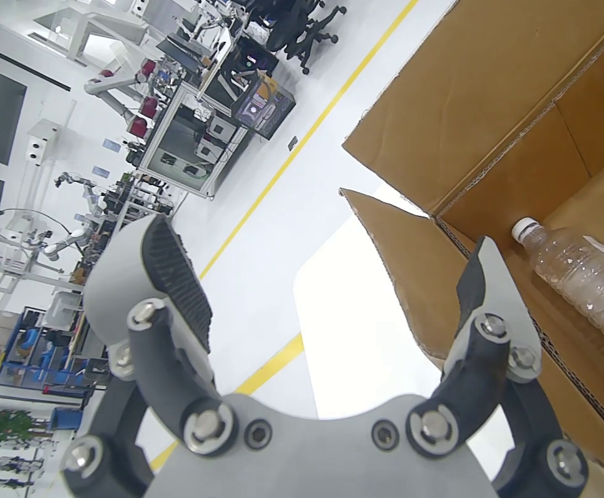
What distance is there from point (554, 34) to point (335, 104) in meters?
2.095

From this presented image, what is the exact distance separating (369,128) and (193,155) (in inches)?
142.31

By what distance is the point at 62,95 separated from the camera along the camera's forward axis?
5239 mm

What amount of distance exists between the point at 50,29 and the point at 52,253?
3946 mm

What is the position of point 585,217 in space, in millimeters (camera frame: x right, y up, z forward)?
(333, 35, 312)

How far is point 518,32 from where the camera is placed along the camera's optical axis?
0.706 ft

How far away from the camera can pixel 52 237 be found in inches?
198.57

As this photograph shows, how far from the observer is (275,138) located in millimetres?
2785

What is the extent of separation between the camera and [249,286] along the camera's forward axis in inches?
88.00

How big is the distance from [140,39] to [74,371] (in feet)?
18.915

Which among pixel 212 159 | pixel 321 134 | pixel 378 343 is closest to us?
pixel 378 343

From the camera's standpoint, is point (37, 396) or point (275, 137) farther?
point (37, 396)

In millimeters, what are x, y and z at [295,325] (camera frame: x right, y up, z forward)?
(-32, -410, 1662)

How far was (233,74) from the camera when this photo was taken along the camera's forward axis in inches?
112.55

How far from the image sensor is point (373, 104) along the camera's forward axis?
25.6 cm

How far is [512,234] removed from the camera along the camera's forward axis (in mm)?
343

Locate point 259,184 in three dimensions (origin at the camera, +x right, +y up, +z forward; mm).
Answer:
(-387, 590, 2724)

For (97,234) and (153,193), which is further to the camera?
(153,193)

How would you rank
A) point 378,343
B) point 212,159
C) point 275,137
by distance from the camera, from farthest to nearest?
point 212,159 → point 275,137 → point 378,343

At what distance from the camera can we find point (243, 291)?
7.502ft

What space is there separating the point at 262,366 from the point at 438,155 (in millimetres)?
1731

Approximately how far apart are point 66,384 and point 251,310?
5375 millimetres

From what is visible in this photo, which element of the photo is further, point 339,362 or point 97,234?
point 97,234
